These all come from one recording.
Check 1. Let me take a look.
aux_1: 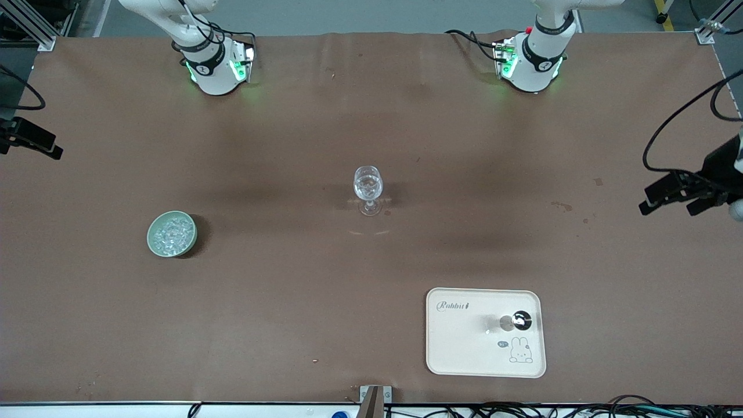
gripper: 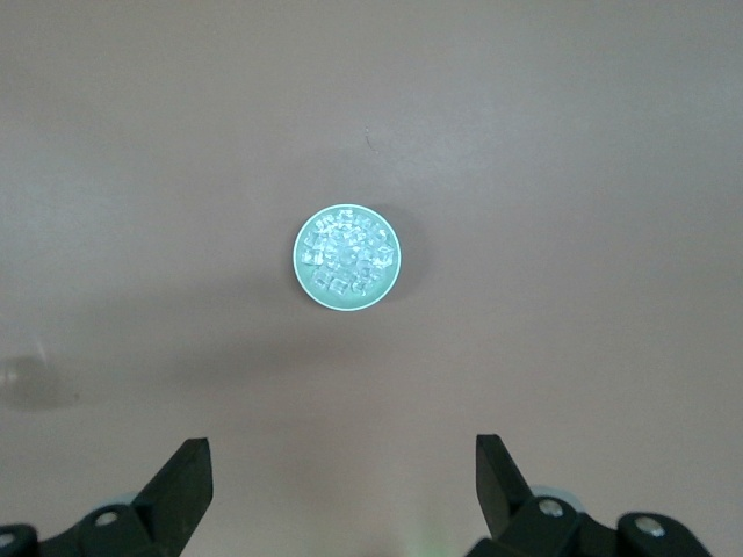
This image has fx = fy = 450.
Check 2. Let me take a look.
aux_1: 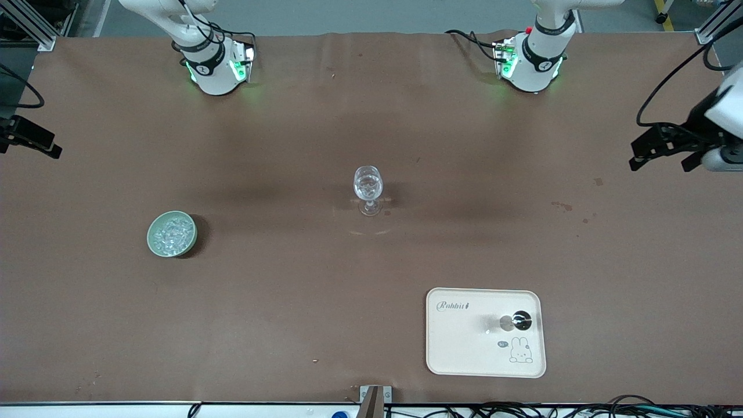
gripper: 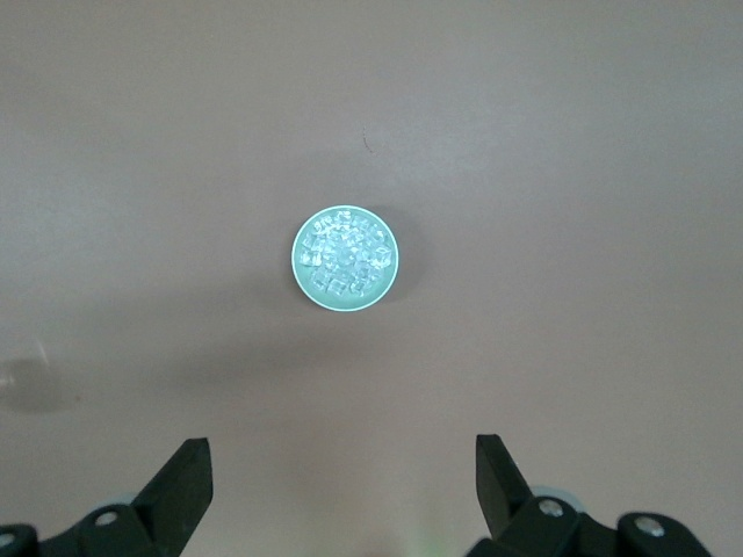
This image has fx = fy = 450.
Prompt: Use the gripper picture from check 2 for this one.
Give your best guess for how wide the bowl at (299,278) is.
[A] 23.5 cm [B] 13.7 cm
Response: [B]

